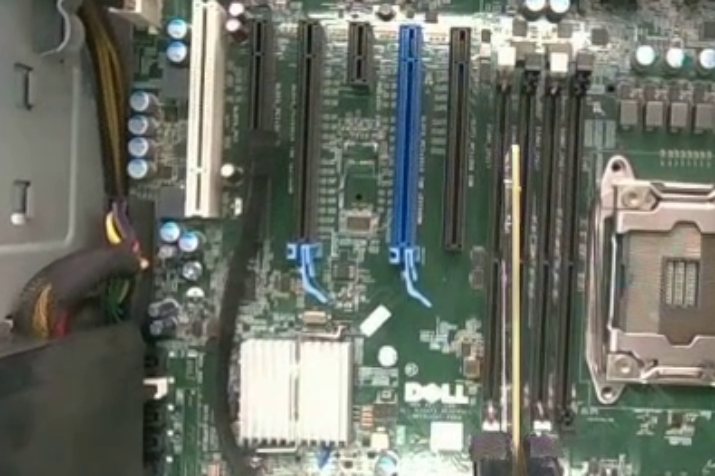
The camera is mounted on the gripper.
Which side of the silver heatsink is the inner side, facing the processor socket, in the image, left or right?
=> right
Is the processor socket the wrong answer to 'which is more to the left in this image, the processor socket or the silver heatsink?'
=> yes
